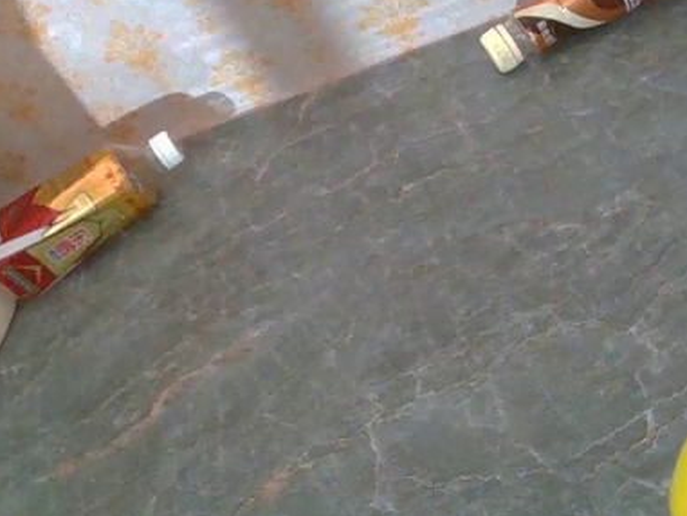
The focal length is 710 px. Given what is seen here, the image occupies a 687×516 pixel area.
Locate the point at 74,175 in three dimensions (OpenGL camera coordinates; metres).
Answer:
(-0.221, 0.067, -0.567)

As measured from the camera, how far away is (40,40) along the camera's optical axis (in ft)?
1.913

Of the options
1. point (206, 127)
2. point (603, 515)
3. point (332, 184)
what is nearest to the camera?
point (603, 515)

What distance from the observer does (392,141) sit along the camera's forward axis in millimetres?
520

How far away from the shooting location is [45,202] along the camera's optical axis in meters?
0.563

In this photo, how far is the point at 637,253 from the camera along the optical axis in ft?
1.256

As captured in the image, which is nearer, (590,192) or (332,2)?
(590,192)

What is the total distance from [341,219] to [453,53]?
0.560ft

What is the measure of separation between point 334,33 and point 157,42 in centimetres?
15.1

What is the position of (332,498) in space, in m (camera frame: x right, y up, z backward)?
(-0.006, -0.125, -0.377)

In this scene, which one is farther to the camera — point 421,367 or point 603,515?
point 421,367

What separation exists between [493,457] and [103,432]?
263 mm

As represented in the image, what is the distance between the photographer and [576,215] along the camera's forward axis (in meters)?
0.413

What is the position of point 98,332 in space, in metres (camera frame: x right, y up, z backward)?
(-0.188, -0.057, -0.538)

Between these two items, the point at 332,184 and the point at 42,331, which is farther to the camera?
the point at 42,331

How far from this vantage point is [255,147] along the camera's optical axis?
1.940ft

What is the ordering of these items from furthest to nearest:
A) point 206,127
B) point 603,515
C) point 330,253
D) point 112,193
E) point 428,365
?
point 206,127 > point 112,193 > point 330,253 > point 428,365 > point 603,515

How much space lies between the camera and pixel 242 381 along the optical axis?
449mm

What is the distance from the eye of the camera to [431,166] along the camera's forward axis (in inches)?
19.17

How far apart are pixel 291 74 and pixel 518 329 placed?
324 mm

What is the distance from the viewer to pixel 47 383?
52.9 cm

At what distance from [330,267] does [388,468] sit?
5.73 inches

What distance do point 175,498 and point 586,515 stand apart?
22.9cm
